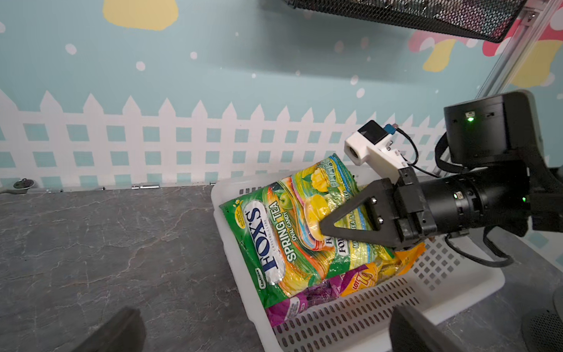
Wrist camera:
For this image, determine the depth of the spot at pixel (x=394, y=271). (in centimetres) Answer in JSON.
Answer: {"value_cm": 41.2}
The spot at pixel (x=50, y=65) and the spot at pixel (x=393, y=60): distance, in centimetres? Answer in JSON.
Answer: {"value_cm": 64.9}
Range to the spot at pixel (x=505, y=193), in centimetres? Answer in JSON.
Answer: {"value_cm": 26.8}
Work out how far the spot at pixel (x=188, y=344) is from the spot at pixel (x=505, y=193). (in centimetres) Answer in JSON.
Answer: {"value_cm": 37.1}
